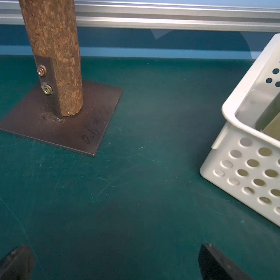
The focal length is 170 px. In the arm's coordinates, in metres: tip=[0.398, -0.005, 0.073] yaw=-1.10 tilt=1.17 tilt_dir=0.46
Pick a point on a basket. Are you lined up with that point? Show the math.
Basket: at (275, 185)
Going straight down, the gripper lands at: (113, 267)
Gap right in the image ~ 0.136 m
Gap up in the image ~ 0.051 m
Image right, in the arm's axes = (cos(yaw), sin(yaw)) = (cos(-1.10), sin(-1.10)) = (0.454, -0.891)
Image up, in the arm's axes = (-sin(yaw), cos(yaw)) = (0.891, 0.454)
Move = gap right * image right + gap up * image up = 0.136 * (0.454, -0.891) + 0.051 * (0.891, 0.454) = (0.107, -0.098) m
Target = tip + move = (0.398, -0.005) + (0.107, -0.098) = (0.505, -0.103) m
Length of the move = sqrt(0.107**2 + (-0.098)**2) = 0.145 m
Lined up (within 0.02 m)? 0.145 >= 0.02, so no
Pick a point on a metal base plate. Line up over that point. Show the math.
Metal base plate: at (59, 120)
Going straight down, the gripper lands at: (113, 267)
Gap right in the image ~ -0.076 m
Gap up in the image ~ 0.157 m
Image right, in the arm's axes = (cos(yaw), sin(yaw)) = (cos(-1.10), sin(-1.10)) = (0.454, -0.891)
Image up, in the arm's axes = (-sin(yaw), cos(yaw)) = (0.891, 0.454)
Move = gap right * image right + gap up * image up = -0.076 * (0.454, -0.891) + 0.157 * (0.891, 0.454) = (0.105, 0.139) m
Target = tip + move = (0.398, -0.005) + (0.105, 0.139) = (0.503, 0.134) m
Length of the move = sqrt(0.105**2 + 0.139**2) = 0.174 m
Lined up before the move (within 0.02 m)? 0.174 >= 0.02, so no
